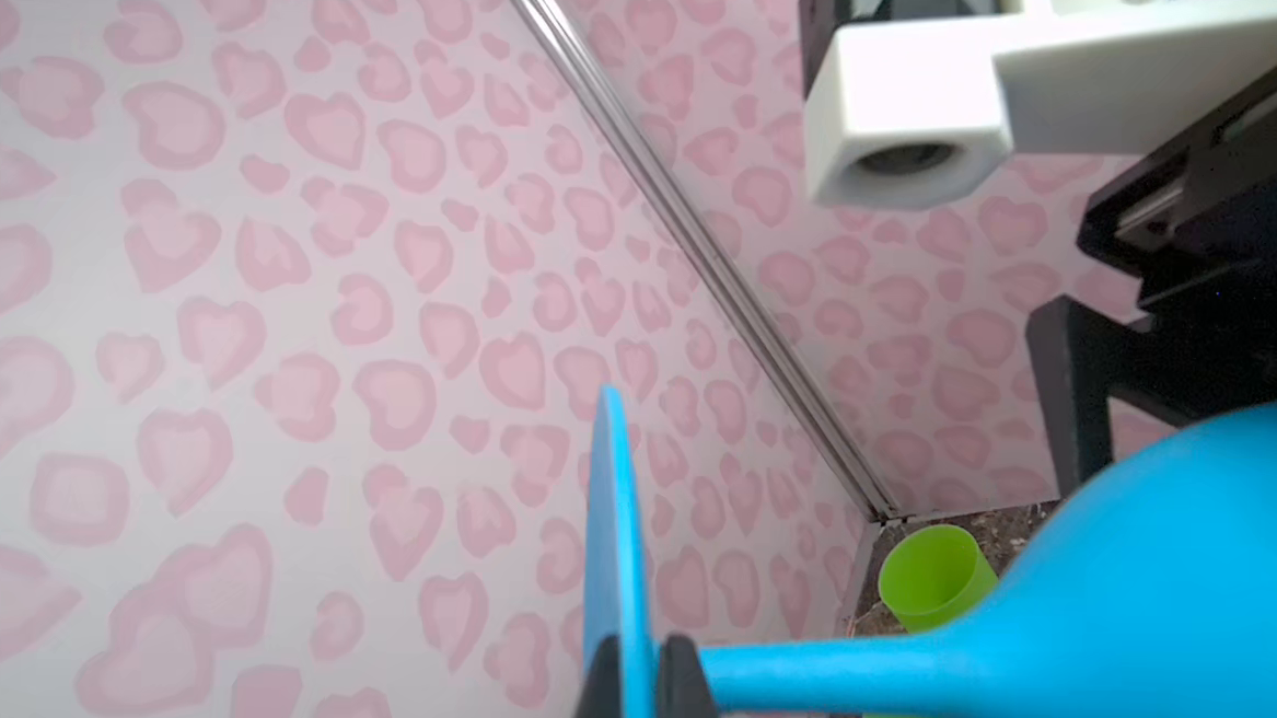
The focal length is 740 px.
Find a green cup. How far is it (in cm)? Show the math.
Pixel: (932, 578)
Edges: (886, 605), (979, 547)
Size in the image = √((979 - 886)² + (605 - 547)²) = 110 px
Actual size ≈ 8.5 cm
Depth = focal length × actual size / size in the image = 740 × 8.5 / 110 = 57.2 cm
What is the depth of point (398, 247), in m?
0.657
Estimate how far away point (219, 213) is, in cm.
56.8
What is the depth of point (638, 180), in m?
0.887
